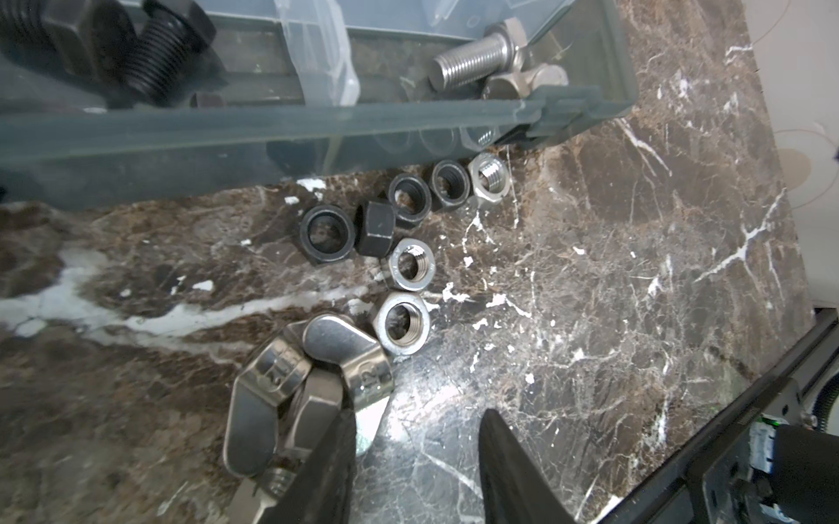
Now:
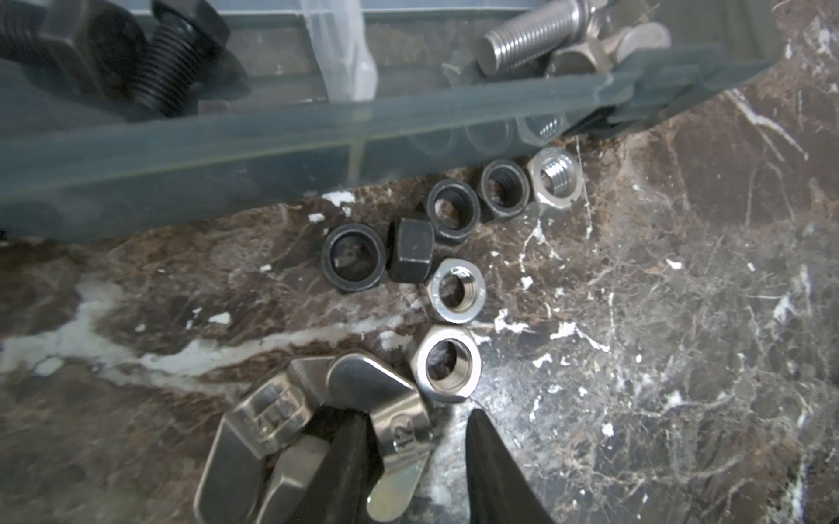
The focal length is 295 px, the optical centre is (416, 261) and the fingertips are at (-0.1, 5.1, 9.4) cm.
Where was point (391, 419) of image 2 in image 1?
[359, 367]
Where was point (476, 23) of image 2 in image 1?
[427, 46]
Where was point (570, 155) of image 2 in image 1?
[501, 160]
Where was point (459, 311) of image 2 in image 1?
[414, 281]
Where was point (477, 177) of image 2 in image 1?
[429, 173]
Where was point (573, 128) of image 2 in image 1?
[501, 139]
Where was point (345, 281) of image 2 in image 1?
[320, 253]
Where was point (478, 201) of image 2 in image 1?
[429, 193]
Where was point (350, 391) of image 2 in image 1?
[323, 345]
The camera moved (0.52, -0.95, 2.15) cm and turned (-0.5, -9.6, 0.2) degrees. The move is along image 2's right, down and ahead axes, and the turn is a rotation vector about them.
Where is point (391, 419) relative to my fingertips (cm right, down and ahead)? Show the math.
Match in image 1: (359, 367)
Lens distortion: small
Corrected for the turn = (359, 367) rotated by (0.5, 9.6, -0.2) degrees = (410, 362)
Disparity in y = 362 - 419 = -57 px
Pixels from centre = 362 - 261 = 101 px
Depth = (focal length * move down - pixels from centre * move ahead) / disparity = (295 * (-0.95) - 101 * 2.15) / (-57) = (-280.25 - 217.15) / (-57) = -497.4 / (-57) = 8.7 cm
Right of the camera: about -0.7 cm
Down from the camera: about 4.4 cm
Offset = (right, down, depth) - fingertips = (-0.7, 4.4, 8.7) - (-0.1, 5.1, 9.4) = (-0.6, -0.7, -0.7) cm
If I closed now, would that point be between the fingertips? yes
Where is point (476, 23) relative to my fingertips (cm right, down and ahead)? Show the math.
Match in image 1: (427, 46)
Lens distortion: small, but non-square pixels can throw off triangulation
Depth by eye: about 12.7 cm
Right of the camera: about 2.6 cm
Down from the camera: about -9.6 cm
Offset = (right, down, depth) - fingertips = (2.6, -9.6, 12.7) - (-0.1, 5.1, 9.4) = (2.7, -14.7, 3.3) cm
If I closed now, would that point be between the fingertips? no
